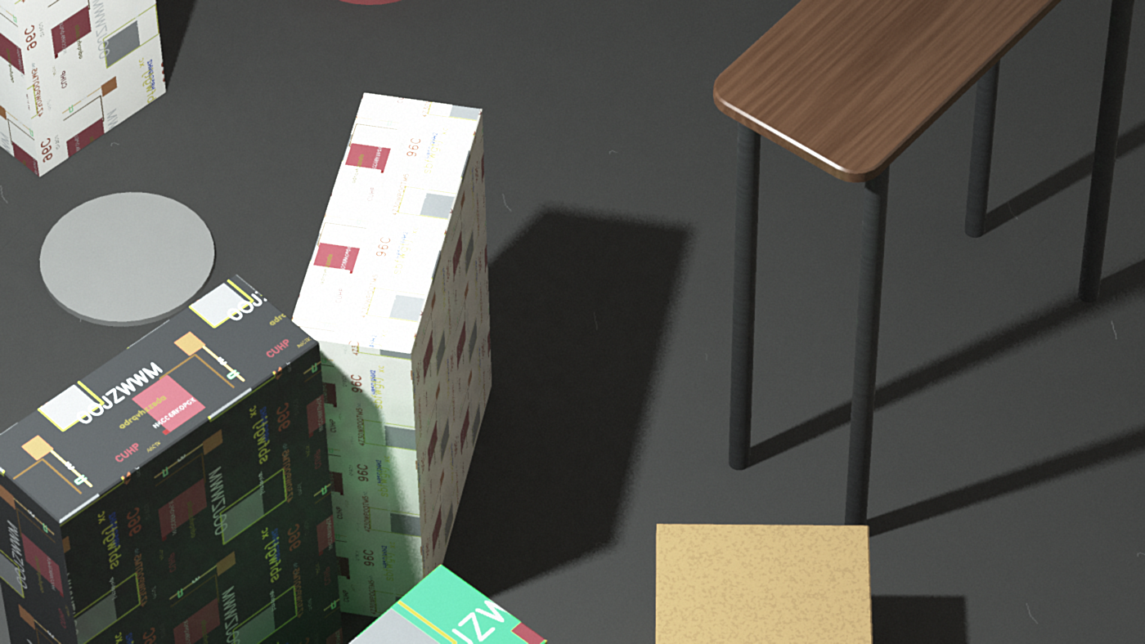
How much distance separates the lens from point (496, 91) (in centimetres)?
241.2

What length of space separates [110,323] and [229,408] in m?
0.339

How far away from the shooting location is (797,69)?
6.646ft

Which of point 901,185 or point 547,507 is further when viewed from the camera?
point 901,185

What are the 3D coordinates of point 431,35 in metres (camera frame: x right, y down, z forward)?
(-0.077, -0.157, 2.441)

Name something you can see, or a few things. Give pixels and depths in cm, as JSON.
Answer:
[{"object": "box", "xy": [401, 339], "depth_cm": 202.4}]

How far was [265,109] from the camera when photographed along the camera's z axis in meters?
2.405

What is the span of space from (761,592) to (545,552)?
15.2 centimetres

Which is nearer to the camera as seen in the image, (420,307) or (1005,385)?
(420,307)

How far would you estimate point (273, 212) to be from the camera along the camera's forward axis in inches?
92.74

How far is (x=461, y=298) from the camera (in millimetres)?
2141

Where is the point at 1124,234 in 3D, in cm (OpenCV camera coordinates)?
(29.1, -4.6, 234.0)

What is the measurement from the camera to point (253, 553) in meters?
2.060

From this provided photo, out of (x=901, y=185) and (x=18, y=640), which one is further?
(x=901, y=185)

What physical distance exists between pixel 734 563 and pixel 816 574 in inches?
1.54

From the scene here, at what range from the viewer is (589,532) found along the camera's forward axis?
2211 mm

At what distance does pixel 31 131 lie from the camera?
2348 millimetres

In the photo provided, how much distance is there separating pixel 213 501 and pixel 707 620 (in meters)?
0.244
